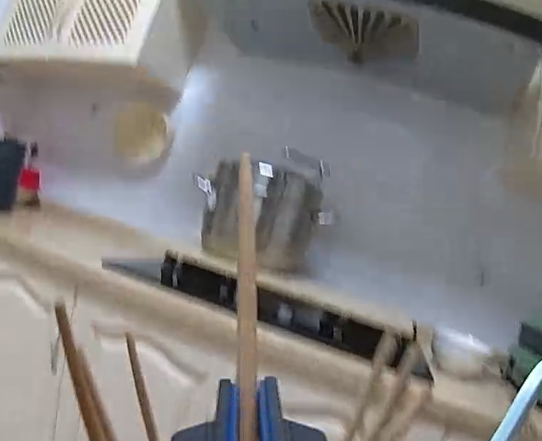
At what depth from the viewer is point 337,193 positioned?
4.396 ft

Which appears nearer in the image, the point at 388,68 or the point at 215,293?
the point at 215,293

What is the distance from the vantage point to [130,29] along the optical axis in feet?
3.945

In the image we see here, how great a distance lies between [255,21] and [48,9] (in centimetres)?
77.4

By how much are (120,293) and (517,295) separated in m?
1.103

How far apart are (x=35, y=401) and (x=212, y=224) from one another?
2.049 ft

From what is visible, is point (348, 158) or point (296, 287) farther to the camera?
point (348, 158)

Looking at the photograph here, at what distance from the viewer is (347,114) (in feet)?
4.428

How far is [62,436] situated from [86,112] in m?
1.211

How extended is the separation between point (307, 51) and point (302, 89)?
0.422ft

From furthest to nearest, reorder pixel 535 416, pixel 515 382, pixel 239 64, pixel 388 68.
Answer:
pixel 239 64, pixel 388 68, pixel 515 382, pixel 535 416

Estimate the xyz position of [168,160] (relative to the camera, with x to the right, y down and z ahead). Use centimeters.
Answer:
(-34.9, -21.1, 149.2)

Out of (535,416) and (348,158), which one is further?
(348,158)

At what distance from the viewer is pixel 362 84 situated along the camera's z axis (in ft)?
4.410

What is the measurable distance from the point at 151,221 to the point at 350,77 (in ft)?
2.707

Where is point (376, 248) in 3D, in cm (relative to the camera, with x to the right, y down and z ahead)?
(31.5, 7.9, 129.7)

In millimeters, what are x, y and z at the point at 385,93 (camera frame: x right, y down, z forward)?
(360, -405, 1323)

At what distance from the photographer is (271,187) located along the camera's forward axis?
3.345 feet

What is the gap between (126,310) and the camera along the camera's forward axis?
85.0 cm

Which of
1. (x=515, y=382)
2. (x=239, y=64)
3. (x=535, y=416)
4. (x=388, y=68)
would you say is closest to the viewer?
(x=535, y=416)

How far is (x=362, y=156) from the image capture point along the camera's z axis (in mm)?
1329

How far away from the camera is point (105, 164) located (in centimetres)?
155.8

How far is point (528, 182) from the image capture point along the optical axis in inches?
41.99
